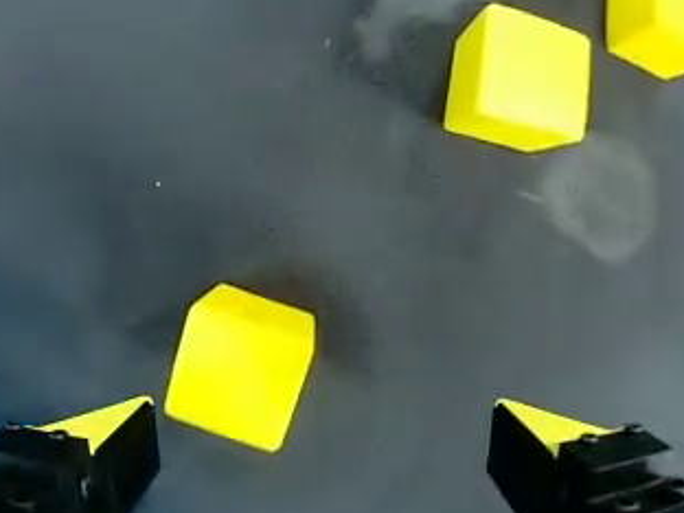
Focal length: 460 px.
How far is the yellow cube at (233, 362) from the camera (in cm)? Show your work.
Actual size: about 3.0 cm
Edge pixels: (180, 345), (300, 385)
Size in the image = sqrt((300 - 180)^2 + (385 - 345)^2) = 126 px
Depth = focal length * actual size / size in the image = 460 * 3.0 / 126 = 11.0 cm
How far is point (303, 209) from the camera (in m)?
0.131
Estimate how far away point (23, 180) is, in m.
0.128
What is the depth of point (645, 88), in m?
0.130
